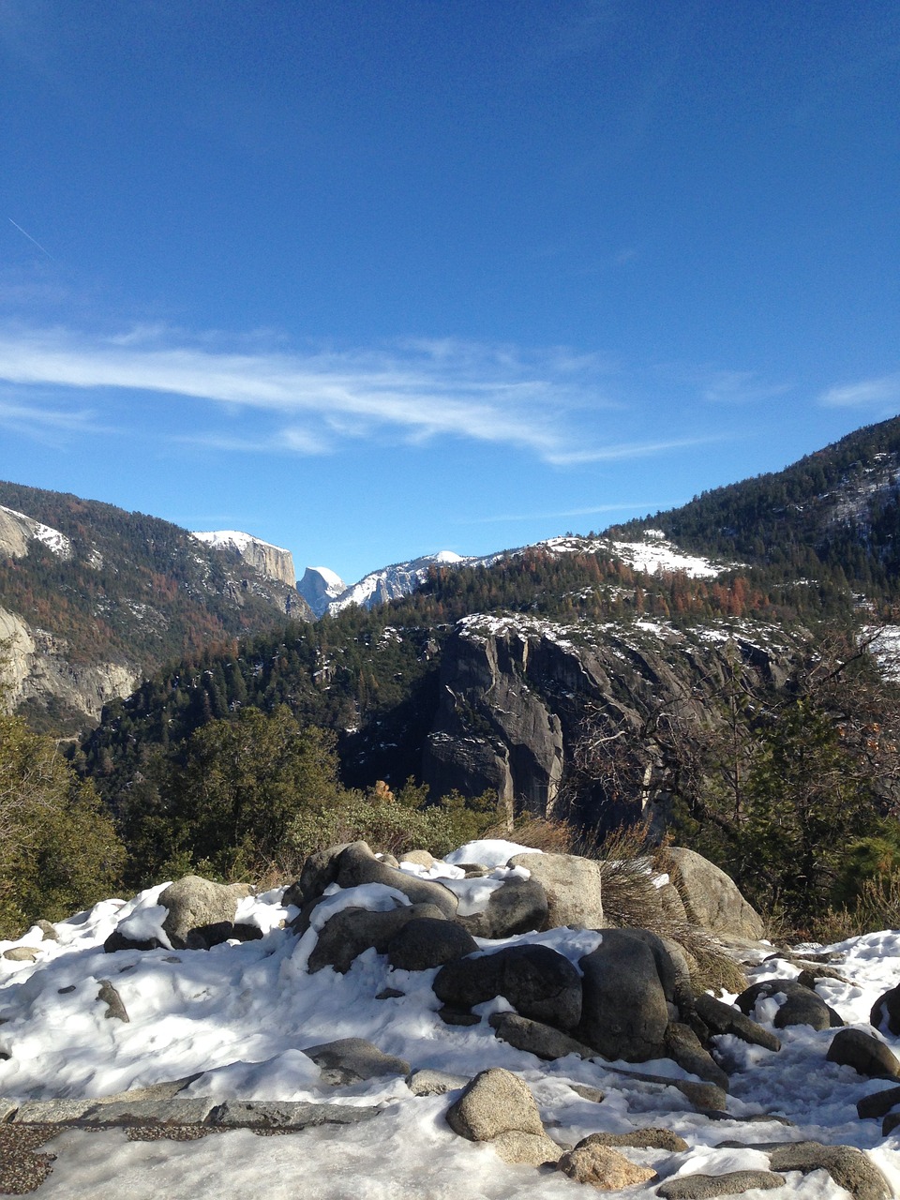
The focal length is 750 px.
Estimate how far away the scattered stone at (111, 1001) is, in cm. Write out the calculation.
Opposite edges: (104, 979), (124, 1022)
Physical size ≈ 42.1 cm
Size in pixels = √((124 − 104)² + (1022 − 979)²) = 47 px
Depth = focal length × physical size ÷ size in pixels = 750 × 42.1 ÷ 47 = 671.8 cm
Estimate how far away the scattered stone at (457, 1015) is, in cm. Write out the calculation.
Opposite edges: (438, 1011), (480, 1022)
Physical size ≈ 34.3 cm
Size in pixels = √((480 − 438)² + (1022 − 1011)²) = 43 px
Depth = focal length × physical size ÷ size in pixels = 750 × 34.3 ÷ 43 = 598.3 cm
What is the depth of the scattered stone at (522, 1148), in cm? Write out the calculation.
Opposite edges: (492, 1146), (563, 1150)
Physical size ≈ 36.9 cm
Size in pixels = √((563 − 492)² + (1150 − 1146)²) = 71 px
Depth = focal length × physical size ÷ size in pixels = 750 × 36.9 ÷ 71 = 389.8 cm
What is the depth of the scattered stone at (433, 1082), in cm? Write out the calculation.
Opposite edges: (405, 1080), (469, 1080)
Physical size ≈ 40.6 cm
Size in pixels = 469 − 405 = 64 px
Depth = focal length × physical size ÷ size in pixels = 750 × 40.6 ÷ 64 = 475.8 cm
